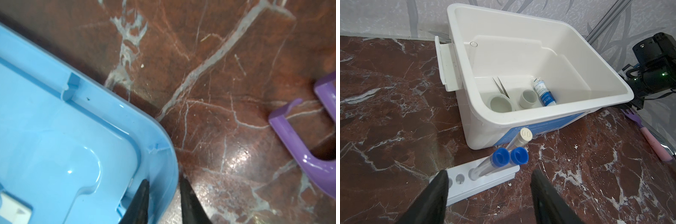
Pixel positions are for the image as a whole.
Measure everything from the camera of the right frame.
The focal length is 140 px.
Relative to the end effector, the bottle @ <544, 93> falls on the right.
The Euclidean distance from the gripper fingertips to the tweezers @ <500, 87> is 0.333 m.
